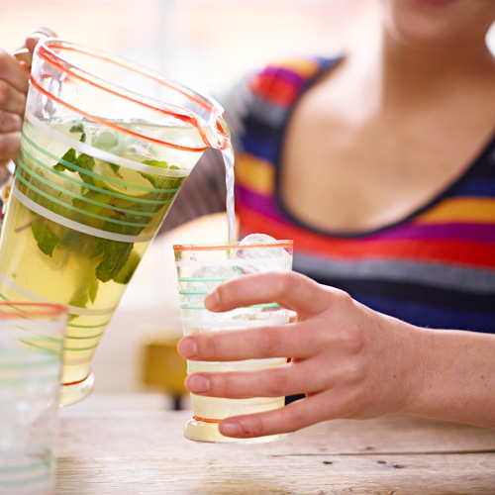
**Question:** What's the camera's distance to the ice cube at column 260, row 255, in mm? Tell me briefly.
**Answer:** About 647 mm.

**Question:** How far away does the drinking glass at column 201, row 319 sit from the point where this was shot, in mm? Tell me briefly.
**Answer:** Depth: 652 mm.

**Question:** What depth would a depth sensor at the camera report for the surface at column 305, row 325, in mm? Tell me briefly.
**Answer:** 615 mm or so.

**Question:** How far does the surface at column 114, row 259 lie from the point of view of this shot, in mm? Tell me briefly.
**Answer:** About 682 mm.

